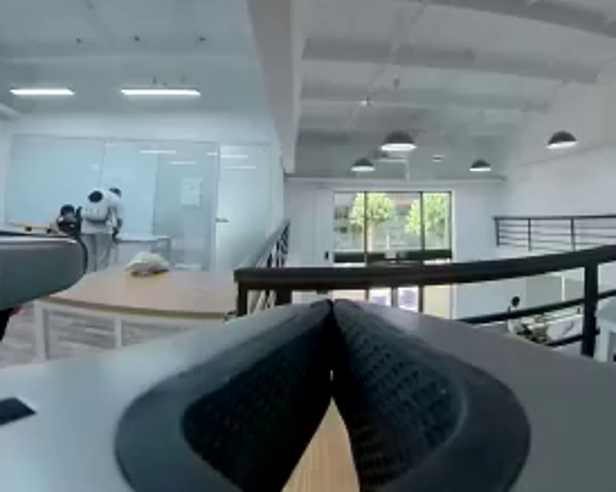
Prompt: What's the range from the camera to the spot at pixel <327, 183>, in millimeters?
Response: 6718 mm.

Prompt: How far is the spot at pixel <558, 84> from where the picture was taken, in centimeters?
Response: 482.4 cm.

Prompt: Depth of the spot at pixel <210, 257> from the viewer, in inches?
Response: 223.4 in.

